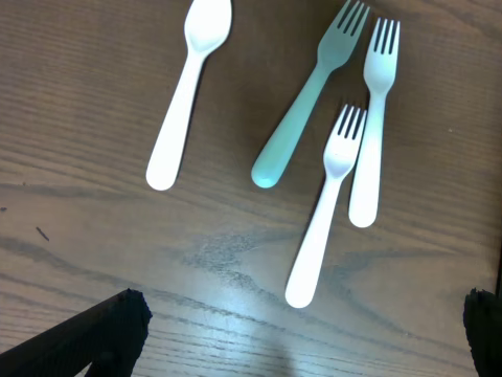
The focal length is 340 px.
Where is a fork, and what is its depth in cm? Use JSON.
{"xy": [340, 153], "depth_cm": 26.6}
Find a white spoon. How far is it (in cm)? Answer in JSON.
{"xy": [206, 16], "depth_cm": 25.7}
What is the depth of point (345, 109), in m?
0.27
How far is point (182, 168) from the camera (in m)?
0.26
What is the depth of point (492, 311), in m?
0.08
